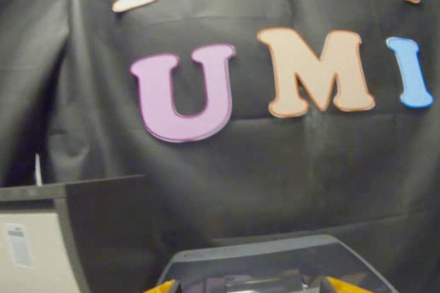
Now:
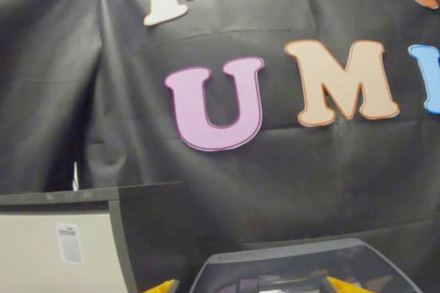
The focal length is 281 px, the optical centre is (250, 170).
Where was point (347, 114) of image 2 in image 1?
[320, 105]
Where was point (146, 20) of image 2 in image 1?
[116, 6]
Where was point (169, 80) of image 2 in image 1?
[134, 67]
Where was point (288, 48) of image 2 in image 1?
[261, 35]
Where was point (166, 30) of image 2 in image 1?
[135, 16]
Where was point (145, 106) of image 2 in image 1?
[110, 94]
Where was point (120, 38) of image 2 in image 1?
[88, 25]
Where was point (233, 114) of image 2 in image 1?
[200, 103]
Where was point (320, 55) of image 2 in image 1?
[294, 44]
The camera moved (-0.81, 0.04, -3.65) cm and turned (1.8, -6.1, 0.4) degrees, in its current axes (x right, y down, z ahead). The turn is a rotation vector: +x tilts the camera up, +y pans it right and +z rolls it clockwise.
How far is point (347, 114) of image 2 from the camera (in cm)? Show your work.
Same point in image 1: (320, 105)
Lens distortion: too large to triangulate
Estimated depth ≈ 75.6 cm
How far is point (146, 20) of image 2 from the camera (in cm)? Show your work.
Same point in image 1: (116, 6)
Lens distortion: too large to triangulate
Estimated depth ≈ 79.1 cm
